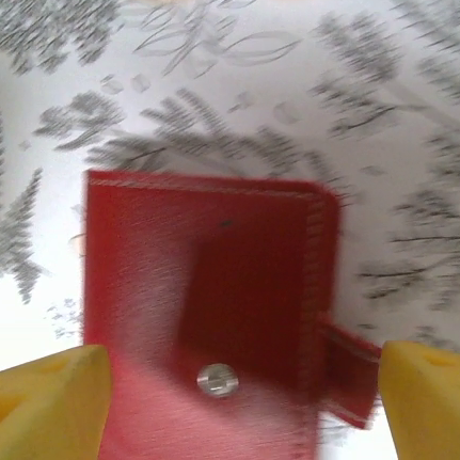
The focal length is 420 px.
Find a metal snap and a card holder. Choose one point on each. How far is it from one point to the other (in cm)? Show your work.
Metal snap: at (217, 379), depth ~ 10.6 cm
Card holder: at (209, 270), depth ~ 10.4 cm
Offset in the image plane ~ 2.8 cm
Depth offset = 10.6 - 10.4 = 0.2 cm
Distance = sqrt(offset in the image plane**2 + depth offset**2) = sqrt(2.8**2 + 0.2**2) = 2.8 cm
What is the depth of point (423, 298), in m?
0.12
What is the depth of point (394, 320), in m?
0.12
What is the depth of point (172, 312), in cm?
11.0
